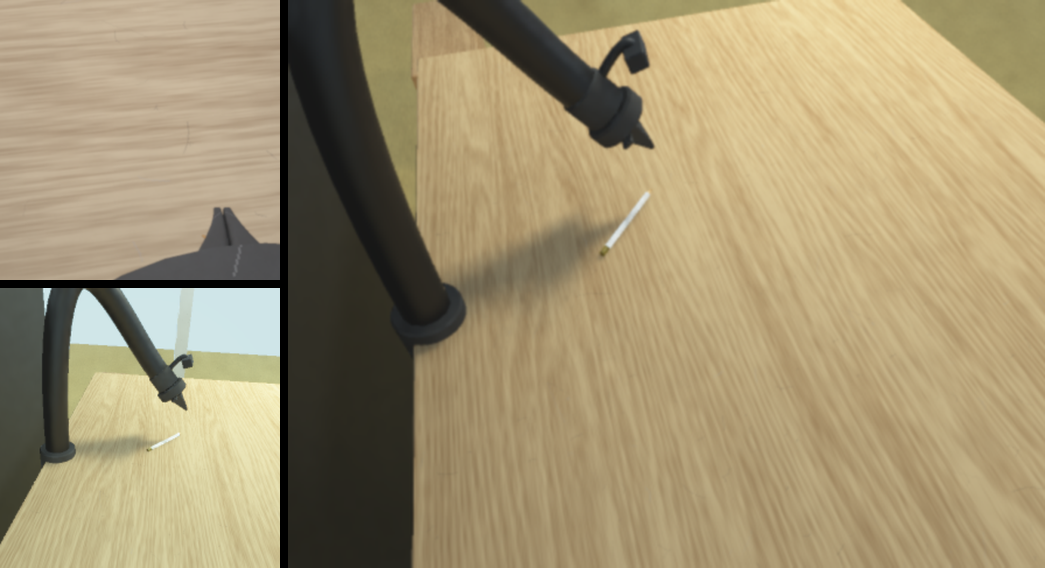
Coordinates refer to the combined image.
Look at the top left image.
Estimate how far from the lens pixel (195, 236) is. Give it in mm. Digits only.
195
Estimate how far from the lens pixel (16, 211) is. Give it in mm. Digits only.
214
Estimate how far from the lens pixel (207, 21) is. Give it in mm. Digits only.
238
